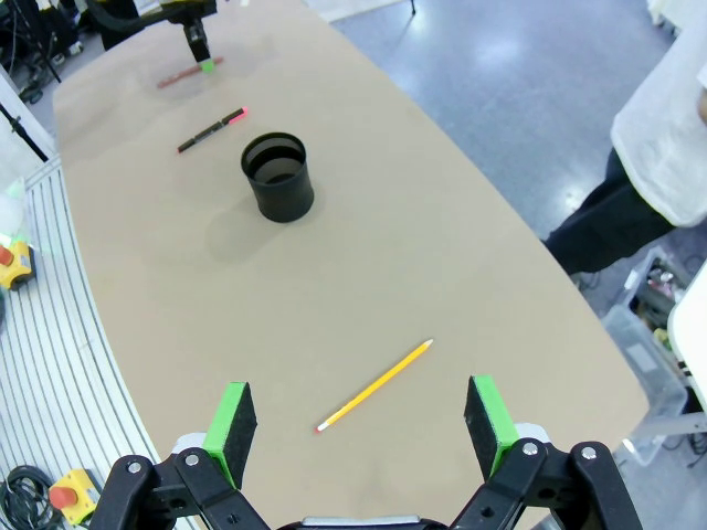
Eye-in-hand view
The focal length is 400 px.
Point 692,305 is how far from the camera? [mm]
Point 692,305 lies at roughly 500 mm from the camera.

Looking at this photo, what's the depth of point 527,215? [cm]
Point 527,215 appears at a camera distance of 160.5 cm.

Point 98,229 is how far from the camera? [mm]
The distance from the camera to point 98,229 is 555 mm.

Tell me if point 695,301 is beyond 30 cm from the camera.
Yep

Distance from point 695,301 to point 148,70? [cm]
The estimated distance from point 695,301 to point 148,70 is 112.6 cm.

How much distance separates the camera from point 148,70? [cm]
The range from the camera to point 148,70 is 68.2 cm.

